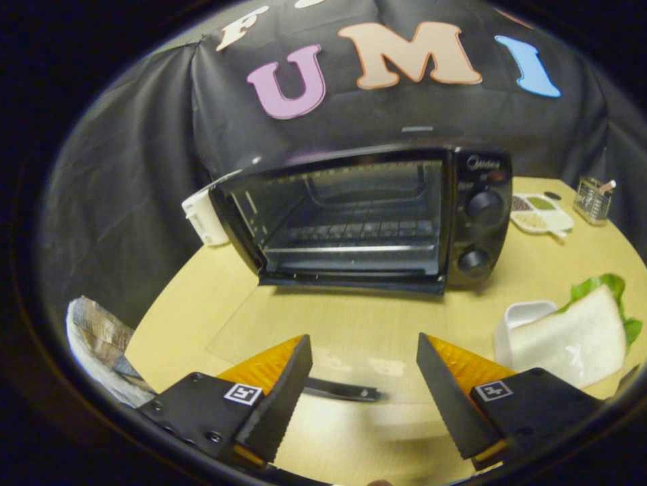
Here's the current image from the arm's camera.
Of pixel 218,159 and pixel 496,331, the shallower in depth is pixel 496,331.
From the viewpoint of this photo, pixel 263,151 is 0.760 metres away.
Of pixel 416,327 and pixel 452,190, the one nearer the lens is pixel 452,190.
